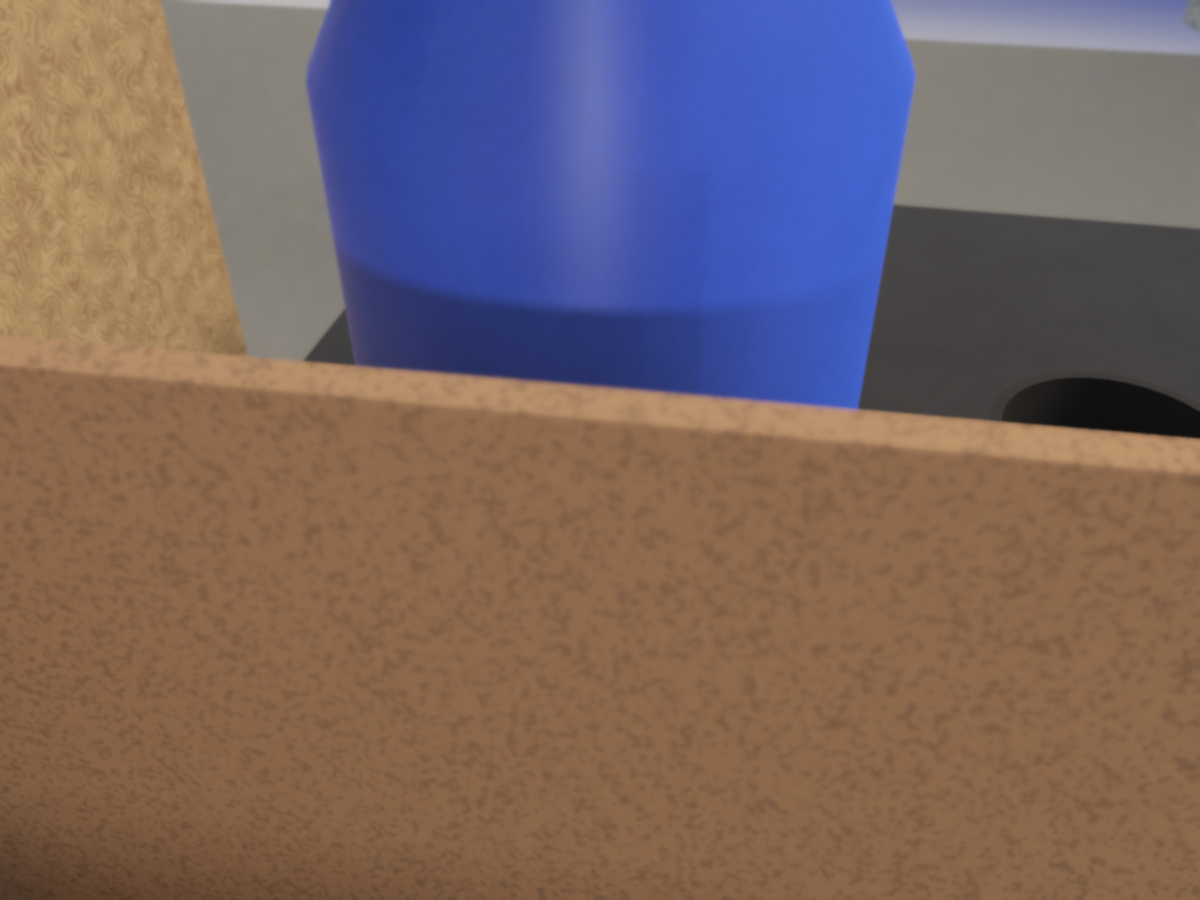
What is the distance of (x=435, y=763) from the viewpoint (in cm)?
14.4

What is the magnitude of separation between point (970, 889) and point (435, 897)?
80mm

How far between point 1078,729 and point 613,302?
0.241ft

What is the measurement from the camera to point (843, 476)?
10.3 centimetres

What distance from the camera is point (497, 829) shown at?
5.96 inches

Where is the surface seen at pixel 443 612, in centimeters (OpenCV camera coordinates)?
(-1.9, 1.9, 12.5)

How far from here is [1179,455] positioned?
0.099m

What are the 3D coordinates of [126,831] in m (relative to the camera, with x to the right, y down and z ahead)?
(-0.076, 0.061, 0.169)

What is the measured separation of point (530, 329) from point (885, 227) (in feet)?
0.183

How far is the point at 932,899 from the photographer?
0.473 feet

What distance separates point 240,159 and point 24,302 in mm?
2790

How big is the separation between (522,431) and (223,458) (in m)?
0.035

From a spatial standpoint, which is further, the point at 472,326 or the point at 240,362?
the point at 472,326

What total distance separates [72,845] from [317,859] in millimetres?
45

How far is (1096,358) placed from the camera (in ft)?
1.699

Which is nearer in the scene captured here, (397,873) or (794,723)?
(794,723)

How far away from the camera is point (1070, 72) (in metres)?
3.754

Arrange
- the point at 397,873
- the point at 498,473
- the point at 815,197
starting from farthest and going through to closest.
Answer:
the point at 397,873
the point at 815,197
the point at 498,473

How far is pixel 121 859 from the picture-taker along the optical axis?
0.175 m

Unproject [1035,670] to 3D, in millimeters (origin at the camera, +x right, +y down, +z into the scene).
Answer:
(48, 24, 115)

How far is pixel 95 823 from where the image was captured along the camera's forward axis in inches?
6.67

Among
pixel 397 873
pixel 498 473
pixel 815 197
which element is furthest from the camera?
pixel 397 873
